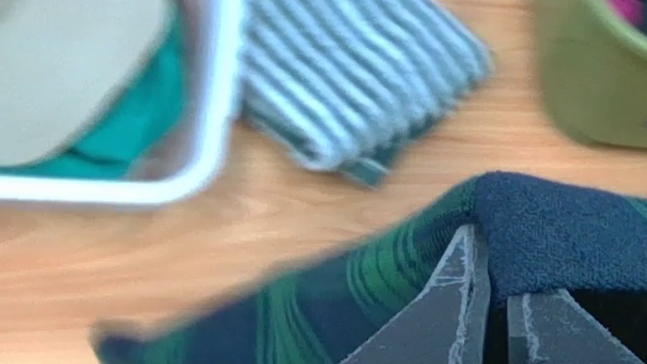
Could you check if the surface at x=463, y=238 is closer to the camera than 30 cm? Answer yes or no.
Yes
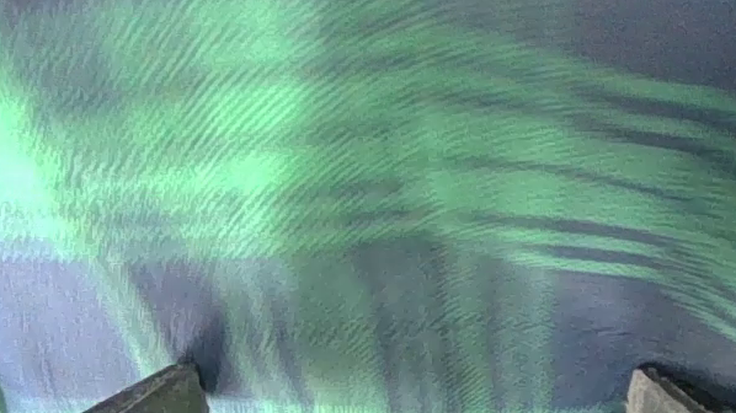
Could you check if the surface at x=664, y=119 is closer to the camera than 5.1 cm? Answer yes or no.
No
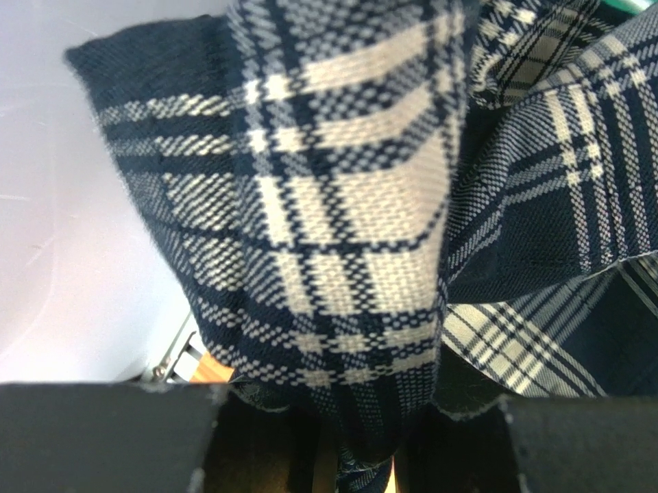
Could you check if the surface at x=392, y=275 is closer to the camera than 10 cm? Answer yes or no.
Yes
